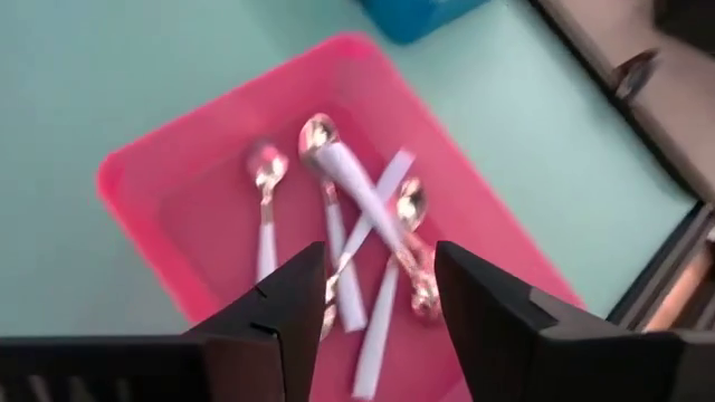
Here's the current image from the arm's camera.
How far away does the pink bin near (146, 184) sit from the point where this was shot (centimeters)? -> It's 22.5 centimeters away.
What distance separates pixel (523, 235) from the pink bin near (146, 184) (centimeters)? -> Best guess: 24.0 centimeters.
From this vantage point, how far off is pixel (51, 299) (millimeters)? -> Estimated at 217 millimeters.
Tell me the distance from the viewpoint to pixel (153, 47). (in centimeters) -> It's 27.4 centimeters away.
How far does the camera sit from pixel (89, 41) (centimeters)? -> 26.3 centimeters from the camera.
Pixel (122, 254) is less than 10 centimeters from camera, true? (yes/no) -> no
